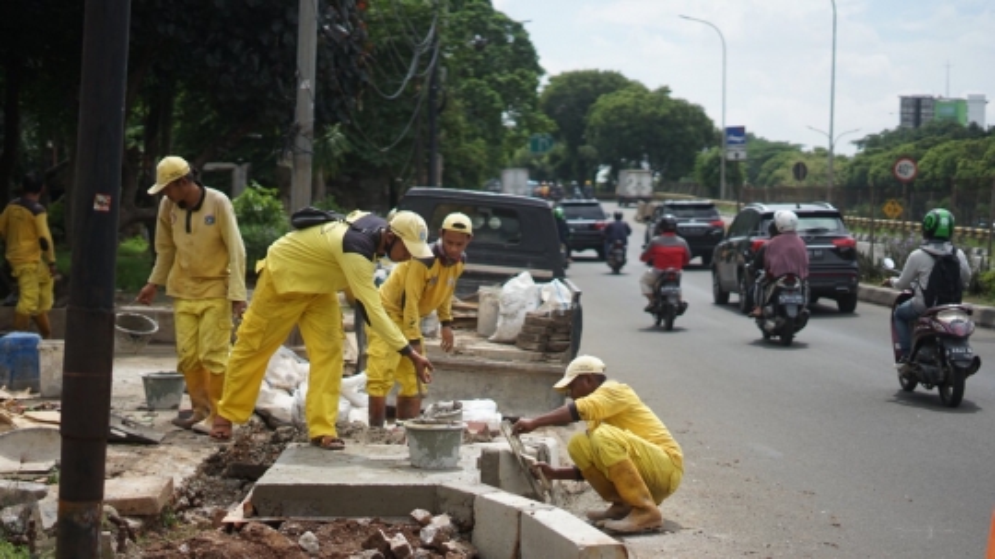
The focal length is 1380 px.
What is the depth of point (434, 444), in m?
7.29
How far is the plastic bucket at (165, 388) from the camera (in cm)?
1000.0
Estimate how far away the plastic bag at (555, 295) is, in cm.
1110.9
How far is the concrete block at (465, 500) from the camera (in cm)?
686.3
